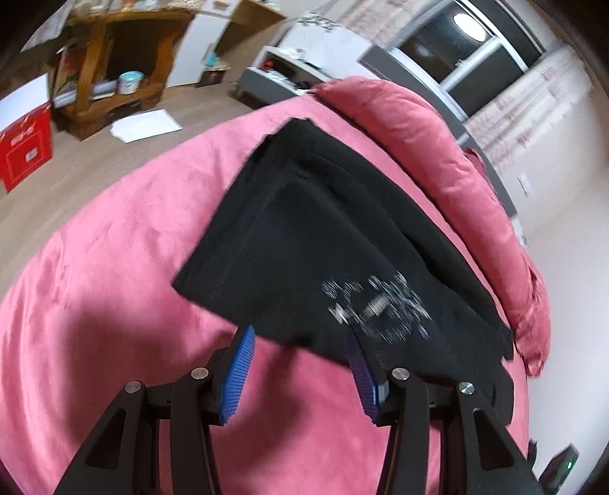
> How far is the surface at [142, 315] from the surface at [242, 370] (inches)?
2.8 inches.
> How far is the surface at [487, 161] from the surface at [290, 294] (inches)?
81.9 inches.
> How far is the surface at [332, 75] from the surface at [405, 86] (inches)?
20.6 inches.
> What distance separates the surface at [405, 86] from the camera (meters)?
1.160 meters.
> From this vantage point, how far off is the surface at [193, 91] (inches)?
42.7 inches.
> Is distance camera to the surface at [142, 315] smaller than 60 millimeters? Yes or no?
No.
